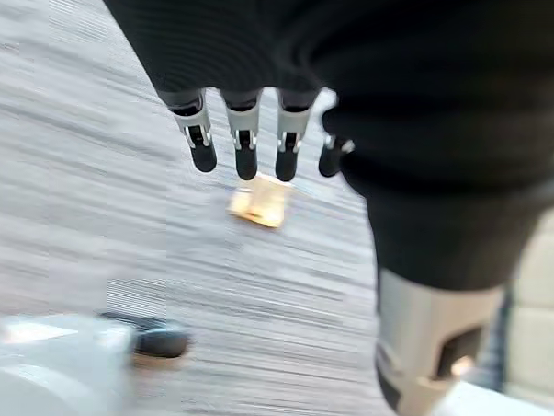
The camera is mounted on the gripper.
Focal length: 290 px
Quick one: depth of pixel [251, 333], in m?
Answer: 0.579
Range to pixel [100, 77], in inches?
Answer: 22.3
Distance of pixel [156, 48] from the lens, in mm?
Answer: 76
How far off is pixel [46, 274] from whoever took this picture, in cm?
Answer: 50.4
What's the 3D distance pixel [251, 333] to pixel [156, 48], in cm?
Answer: 58.5
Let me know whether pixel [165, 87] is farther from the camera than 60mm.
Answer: yes
